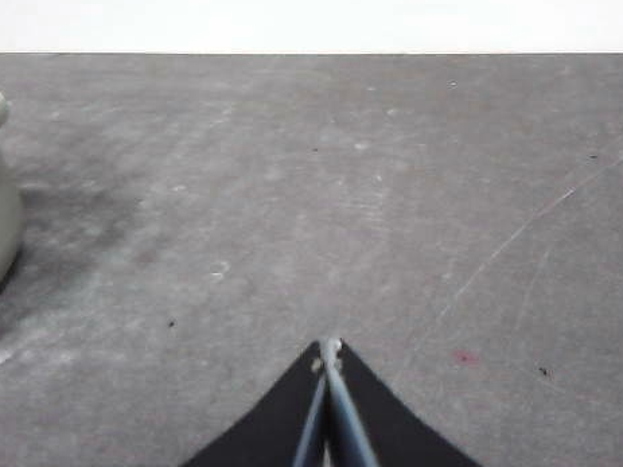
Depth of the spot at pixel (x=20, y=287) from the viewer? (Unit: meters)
In this image, the depth of the spot at pixel (x=20, y=287) is roughly 0.376 meters.

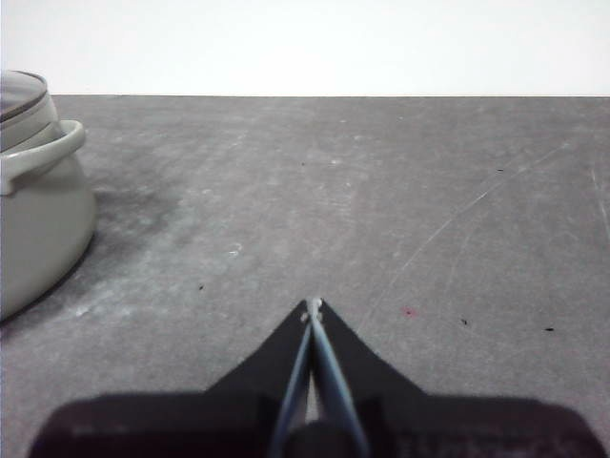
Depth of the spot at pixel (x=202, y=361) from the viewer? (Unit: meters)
In this image, the depth of the spot at pixel (x=202, y=361) is roughly 0.274 meters.

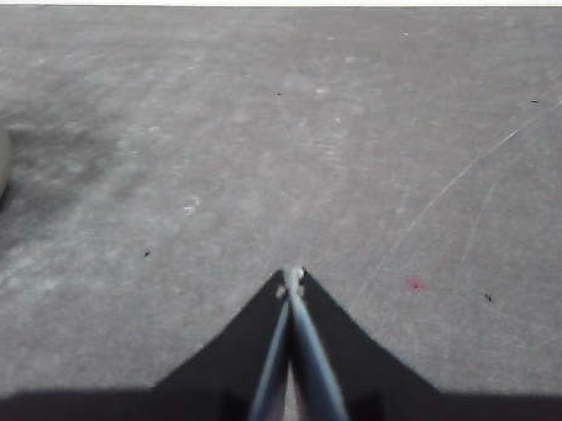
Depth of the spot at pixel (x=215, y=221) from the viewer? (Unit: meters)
In this image, the depth of the spot at pixel (x=215, y=221) is roughly 0.359 meters.

